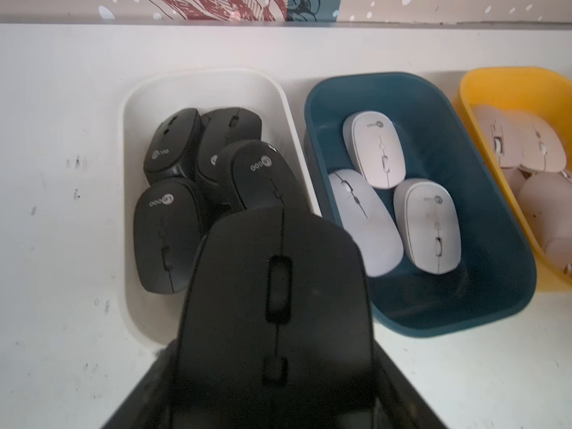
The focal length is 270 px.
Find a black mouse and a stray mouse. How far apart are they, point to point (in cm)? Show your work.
Black mouse: pixel (170, 157), depth ~ 26.5 cm
Stray mouse: pixel (424, 208), depth ~ 28.0 cm
Difference across the image ~ 25.9 cm
Depth difference = 28.0 - 26.5 = 1.5 cm
Straight-line distance = sqrt(difference across the image**2 + depth difference**2) = sqrt(25.9**2 + 1.5**2) = 25.9 cm
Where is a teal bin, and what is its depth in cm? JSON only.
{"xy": [421, 304], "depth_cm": 27.0}
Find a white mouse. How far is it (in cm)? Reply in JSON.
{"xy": [367, 221], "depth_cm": 27.4}
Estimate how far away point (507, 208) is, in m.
0.249
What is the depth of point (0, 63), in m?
0.350
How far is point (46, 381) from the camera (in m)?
0.224
